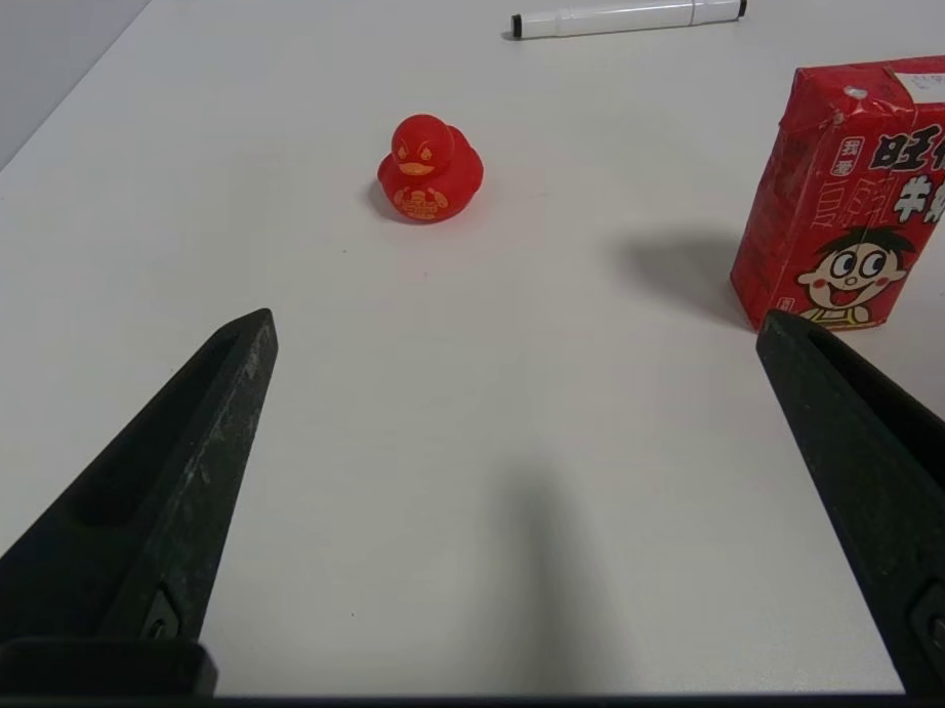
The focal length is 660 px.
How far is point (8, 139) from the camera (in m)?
0.423
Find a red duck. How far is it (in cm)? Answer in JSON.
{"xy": [429, 171], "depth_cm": 32.6}
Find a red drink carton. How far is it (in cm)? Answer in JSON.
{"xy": [858, 191], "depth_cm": 22.8}
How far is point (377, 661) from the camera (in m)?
0.203
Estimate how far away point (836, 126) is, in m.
0.212
